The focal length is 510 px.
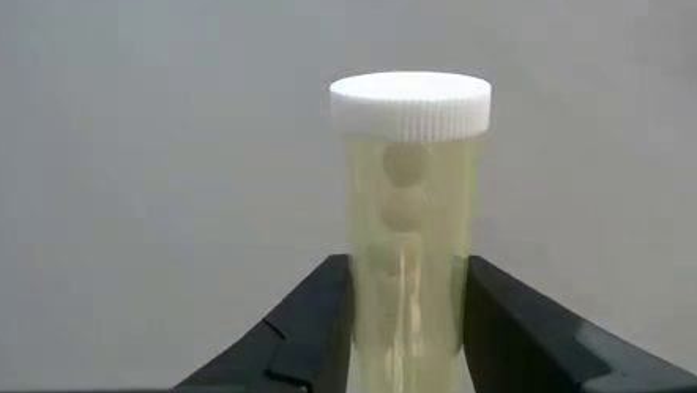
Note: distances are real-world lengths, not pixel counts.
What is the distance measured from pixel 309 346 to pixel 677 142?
0.239 meters

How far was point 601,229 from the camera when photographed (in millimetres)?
233

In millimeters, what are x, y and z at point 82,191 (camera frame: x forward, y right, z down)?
(279, -143, -3)

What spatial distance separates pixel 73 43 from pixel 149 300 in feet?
0.530

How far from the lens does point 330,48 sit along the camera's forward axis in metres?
0.278

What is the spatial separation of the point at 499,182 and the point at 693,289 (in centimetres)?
9.7

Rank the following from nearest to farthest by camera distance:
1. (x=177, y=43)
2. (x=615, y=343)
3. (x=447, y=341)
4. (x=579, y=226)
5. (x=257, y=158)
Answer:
(x=615, y=343) < (x=447, y=341) < (x=579, y=226) < (x=257, y=158) < (x=177, y=43)

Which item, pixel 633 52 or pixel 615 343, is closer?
pixel 615 343

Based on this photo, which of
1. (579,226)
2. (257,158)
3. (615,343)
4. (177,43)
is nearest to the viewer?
(615,343)

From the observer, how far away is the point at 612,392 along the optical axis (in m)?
0.055

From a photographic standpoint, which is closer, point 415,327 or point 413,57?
point 415,327

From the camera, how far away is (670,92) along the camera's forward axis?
0.244 metres

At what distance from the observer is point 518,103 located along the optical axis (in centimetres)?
25.5

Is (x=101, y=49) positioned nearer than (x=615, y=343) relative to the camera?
No

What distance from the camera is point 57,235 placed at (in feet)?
0.900

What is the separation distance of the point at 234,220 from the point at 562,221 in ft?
0.527

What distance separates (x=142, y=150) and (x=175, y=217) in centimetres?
4.4

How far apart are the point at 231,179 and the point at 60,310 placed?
109 millimetres

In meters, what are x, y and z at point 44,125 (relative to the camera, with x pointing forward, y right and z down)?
(0.293, -0.172, -0.040)

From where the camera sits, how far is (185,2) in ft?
0.983

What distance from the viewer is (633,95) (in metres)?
0.246

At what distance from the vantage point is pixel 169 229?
0.266 meters

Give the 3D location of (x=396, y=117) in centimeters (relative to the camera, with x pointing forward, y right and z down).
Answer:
(7.4, 0.7, -1.1)
